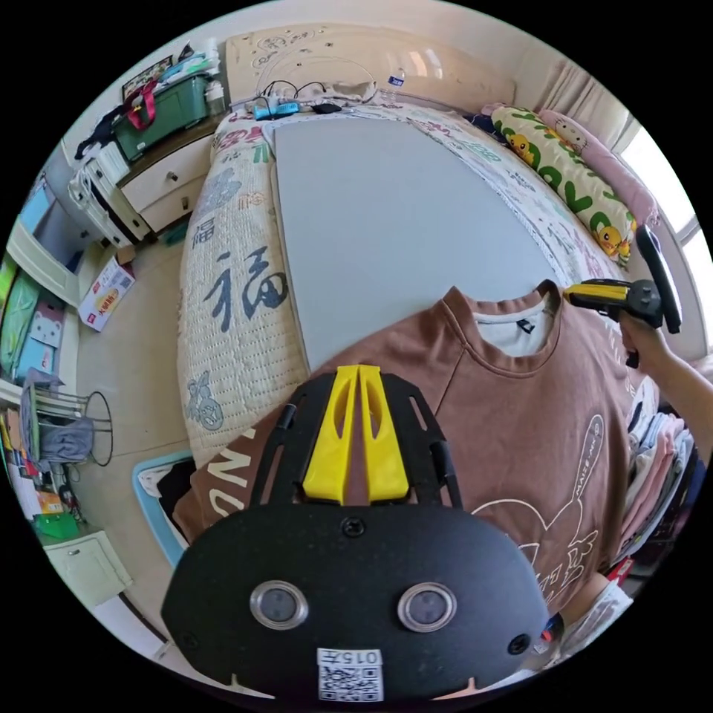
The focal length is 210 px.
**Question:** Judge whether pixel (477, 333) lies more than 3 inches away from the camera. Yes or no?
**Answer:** yes

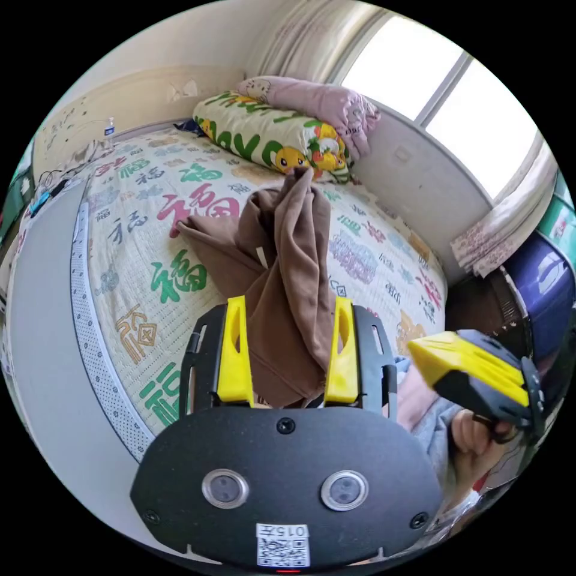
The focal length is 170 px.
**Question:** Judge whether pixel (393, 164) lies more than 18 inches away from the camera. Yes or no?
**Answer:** yes

